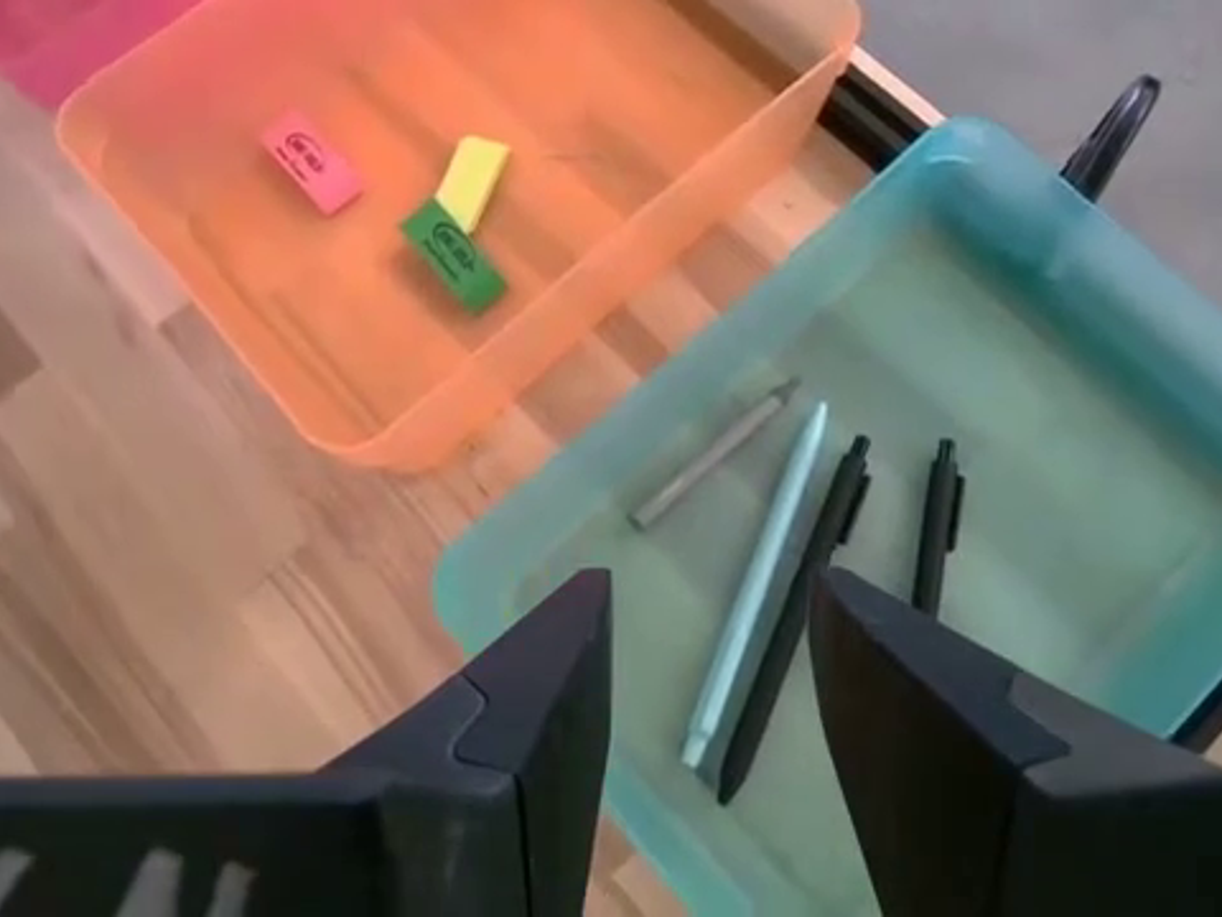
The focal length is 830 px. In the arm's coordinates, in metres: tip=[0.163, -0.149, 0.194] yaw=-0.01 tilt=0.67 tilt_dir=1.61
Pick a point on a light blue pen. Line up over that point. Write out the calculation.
Light blue pen: pixel (742, 645)
Spot straight below the gripper: (691, 683)
Offset right in the image: about 0.019 m
Offset up in the image: about 0.013 m
Image right, in the arm's axes = (cos(yaw), sin(yaw)) = (cos(-0.01), sin(-0.01)) = (1.000, -0.010)
Image up, in the arm's axes = (-sin(yaw), cos(yaw)) = (0.010, 1.000)
Move = offset right * image right + offset up * image up = 0.019 * (1.000, -0.010) + 0.013 * (0.010, 1.000) = (0.019, 0.013) m
New position = tip + move = (0.163, -0.149) + (0.019, 0.013) = (0.182, -0.136) m
Distance to move = sqrt(0.019^2 + 0.013^2) = 0.023 m
Lined up before the move (within 0.02 m)? 0.023 >= 0.02, so no
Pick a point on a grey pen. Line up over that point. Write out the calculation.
Grey pen: pixel (775, 398)
Spot straight below the gripper: (691, 683)
Offset right in the image: about 0.035 m
Offset up in the image: about 0.110 m
Image right, in the arm's axes = (cos(yaw), sin(yaw)) = (cos(-0.01), sin(-0.01)) = (1.000, -0.010)
Image up, in the arm's axes = (-sin(yaw), cos(yaw)) = (0.010, 1.000)
Move = offset right * image right + offset up * image up = 0.035 * (1.000, -0.010) + 0.110 * (0.010, 1.000) = (0.036, 0.110) m
New position = tip + move = (0.163, -0.149) + (0.036, 0.110) = (0.199, -0.039) m
Distance to move = sqrt(0.036^2 + 0.110^2) = 0.116 m
Lined up before the move (within 0.02 m)? 0.116 >= 0.02, so no
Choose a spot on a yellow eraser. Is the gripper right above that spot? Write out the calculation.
Yellow eraser: pixel (482, 154)
Spot straight below the gripper: (691, 683)
Offset right in the image: about -0.089 m
Offset up in the image: about 0.223 m
Image right, in the arm's axes = (cos(yaw), sin(yaw)) = (cos(-0.01), sin(-0.01)) = (1.000, -0.010)
Image up, in the arm's axes = (-sin(yaw), cos(yaw)) = (0.010, 1.000)
Move = offset right * image right + offset up * image up = -0.089 * (1.000, -0.010) + 0.223 * (0.010, 1.000) = (-0.087, 0.224) m
New position = tip + move = (0.163, -0.149) + (-0.087, 0.224) = (0.076, 0.075) m
Distance to move = sqrt((-0.087)^2 + 0.224^2) = 0.240 m
Lined up (within 0.02 m)? 0.240 >= 0.02, so no
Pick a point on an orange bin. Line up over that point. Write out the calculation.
Orange bin: pixel (653, 98)
Spot straight below the gripper: (691, 683)
Offset right in the image: about -0.015 m
Offset up in the image: about 0.257 m
Image right, in the arm's axes = (cos(yaw), sin(yaw)) = (cos(-0.01), sin(-0.01)) = (1.000, -0.010)
Image up, in the arm's axes = (-sin(yaw), cos(yaw)) = (0.010, 1.000)
Move = offset right * image right + offset up * image up = -0.015 * (1.000, -0.010) + 0.257 * (0.010, 1.000) = (-0.012, 0.257) m
New position = tip + move = (0.163, -0.149) + (-0.012, 0.257) = (0.151, 0.108) m
Distance to move = sqrt((-0.012)^2 + 0.257^2) = 0.257 m
Lined up before the move (within 0.02 m)? 0.257 >= 0.02, so no
